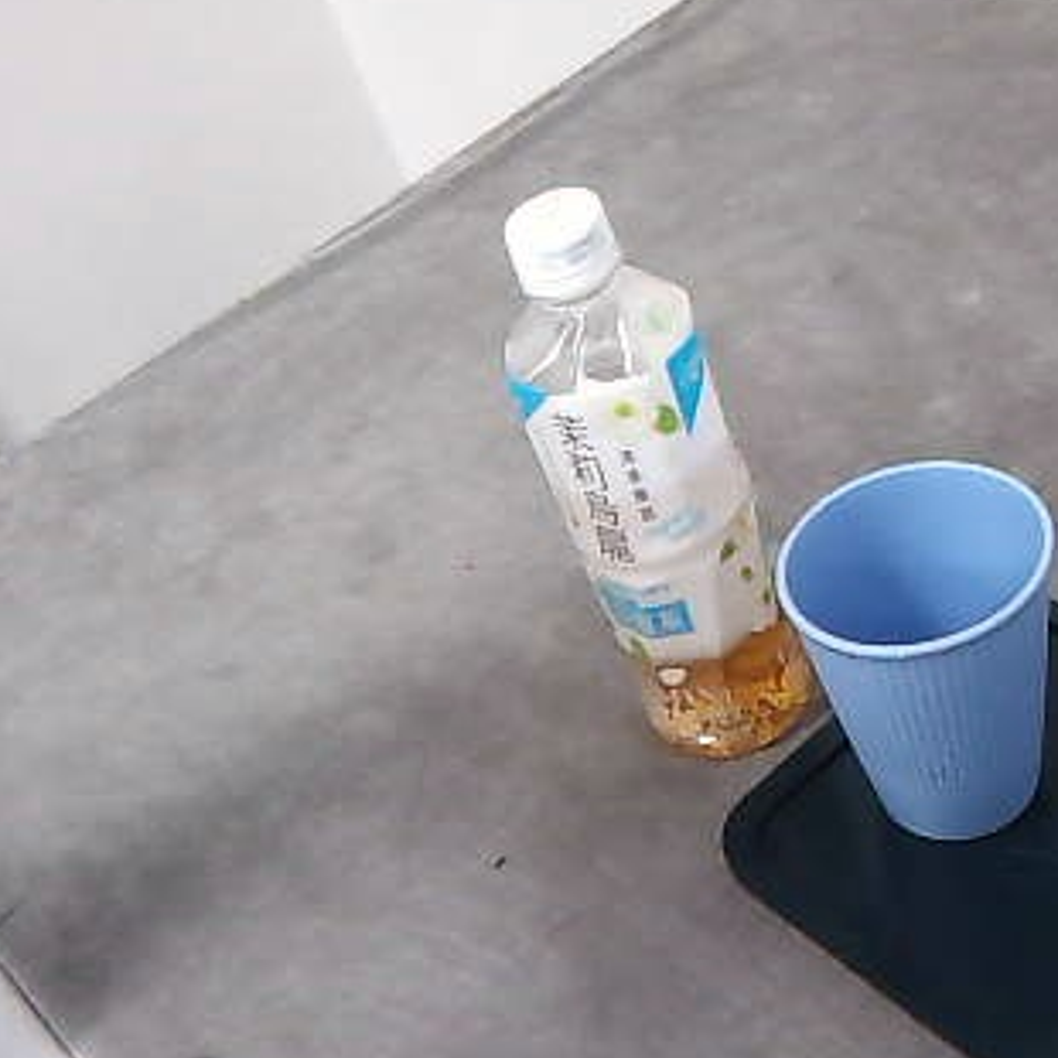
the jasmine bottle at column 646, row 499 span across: 59 mm
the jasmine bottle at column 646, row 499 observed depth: 480 mm
